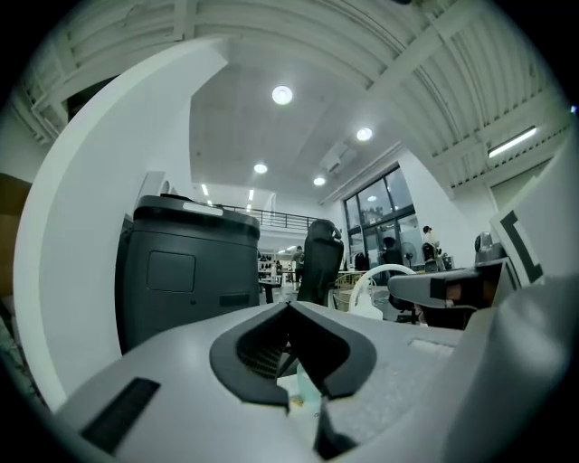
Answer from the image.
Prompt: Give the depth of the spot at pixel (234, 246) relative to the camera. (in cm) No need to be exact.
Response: The camera sees the spot at pixel (234, 246) at a depth of 50 cm.

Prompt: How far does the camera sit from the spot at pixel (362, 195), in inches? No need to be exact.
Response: The camera is separated from the spot at pixel (362, 195) by 225 in.

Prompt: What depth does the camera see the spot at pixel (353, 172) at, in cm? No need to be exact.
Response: Along the camera's viewing axis, the spot at pixel (353, 172) is 531 cm out.

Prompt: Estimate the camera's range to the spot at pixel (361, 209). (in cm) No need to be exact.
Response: Measured from the camera, the spot at pixel (361, 209) is 568 cm away.

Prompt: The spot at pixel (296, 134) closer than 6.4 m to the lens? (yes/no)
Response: Yes.

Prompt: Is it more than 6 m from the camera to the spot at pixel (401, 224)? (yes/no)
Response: No.

